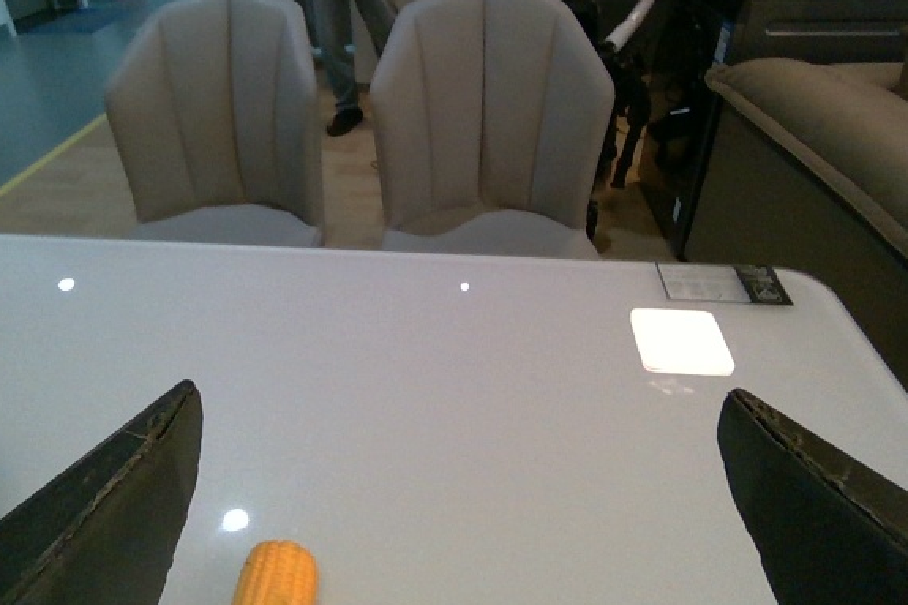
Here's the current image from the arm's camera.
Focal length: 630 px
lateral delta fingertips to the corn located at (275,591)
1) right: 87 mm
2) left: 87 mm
2
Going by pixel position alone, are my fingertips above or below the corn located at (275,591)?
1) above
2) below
1
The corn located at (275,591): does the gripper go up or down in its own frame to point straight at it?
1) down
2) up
1
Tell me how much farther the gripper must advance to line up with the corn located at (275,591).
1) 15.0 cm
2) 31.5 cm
1
